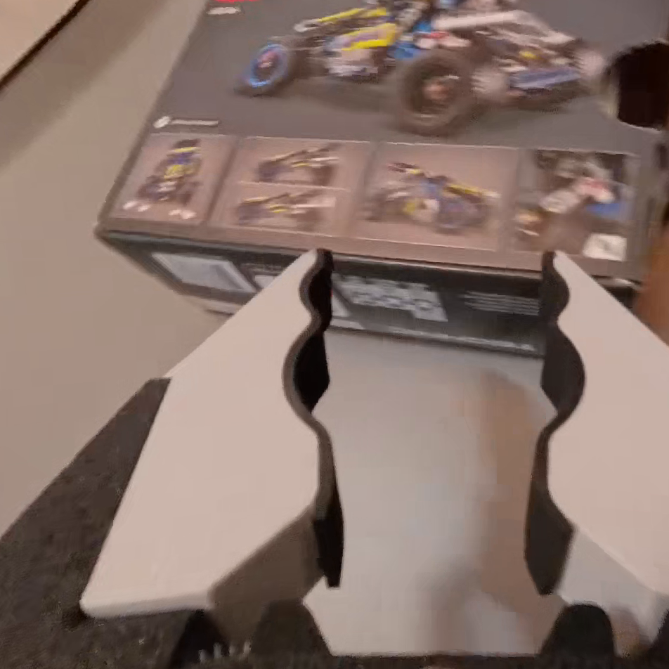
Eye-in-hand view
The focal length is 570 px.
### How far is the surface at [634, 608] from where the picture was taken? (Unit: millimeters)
60mm.

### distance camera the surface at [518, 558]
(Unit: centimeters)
19.0cm.

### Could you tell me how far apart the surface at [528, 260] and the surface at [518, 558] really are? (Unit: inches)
4.2in.

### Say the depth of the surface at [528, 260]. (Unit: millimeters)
154mm.

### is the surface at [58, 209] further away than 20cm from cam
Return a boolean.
True

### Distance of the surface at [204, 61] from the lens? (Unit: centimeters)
23.8cm.

